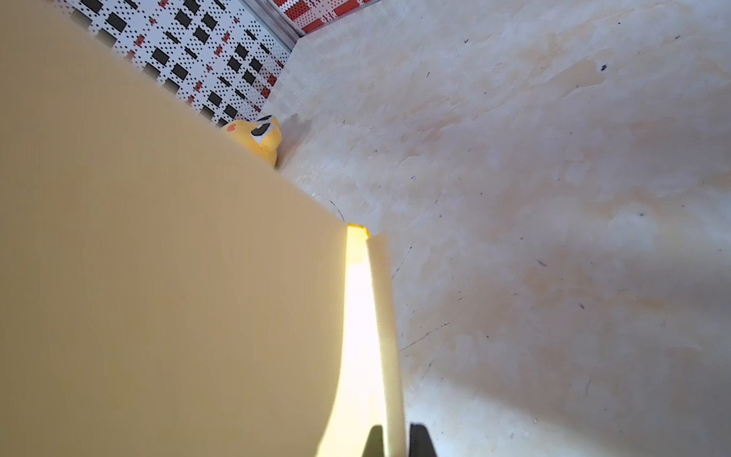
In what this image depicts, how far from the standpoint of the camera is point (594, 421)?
15.7 cm

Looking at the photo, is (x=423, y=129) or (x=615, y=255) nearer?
(x=615, y=255)

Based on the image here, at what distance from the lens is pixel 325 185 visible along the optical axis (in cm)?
42.5

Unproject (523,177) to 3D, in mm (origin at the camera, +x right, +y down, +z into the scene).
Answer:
(116, -34, 245)

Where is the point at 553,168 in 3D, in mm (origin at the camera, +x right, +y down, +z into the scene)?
(131, -39, 232)

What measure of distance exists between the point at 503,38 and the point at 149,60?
61.3 cm

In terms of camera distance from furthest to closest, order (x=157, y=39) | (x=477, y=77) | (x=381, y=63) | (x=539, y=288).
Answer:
(x=157, y=39) → (x=381, y=63) → (x=477, y=77) → (x=539, y=288)

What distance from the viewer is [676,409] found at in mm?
139

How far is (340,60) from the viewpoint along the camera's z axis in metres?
0.55

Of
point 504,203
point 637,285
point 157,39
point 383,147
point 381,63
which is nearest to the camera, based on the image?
point 637,285

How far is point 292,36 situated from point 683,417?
0.85 m

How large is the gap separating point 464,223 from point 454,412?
0.13m

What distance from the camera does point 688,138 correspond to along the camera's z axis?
18.4 centimetres

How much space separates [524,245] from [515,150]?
7.8cm

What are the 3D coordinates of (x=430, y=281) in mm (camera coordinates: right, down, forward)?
(51, 39, 260)

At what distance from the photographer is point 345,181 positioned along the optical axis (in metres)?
0.40

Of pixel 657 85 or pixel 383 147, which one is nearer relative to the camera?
pixel 657 85

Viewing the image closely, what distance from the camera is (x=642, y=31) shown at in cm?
23.2

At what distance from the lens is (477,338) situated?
215 millimetres

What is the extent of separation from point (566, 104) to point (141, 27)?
0.70 m

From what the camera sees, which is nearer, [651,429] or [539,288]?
[651,429]

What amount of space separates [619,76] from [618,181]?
3.09 inches

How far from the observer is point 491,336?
0.21 m
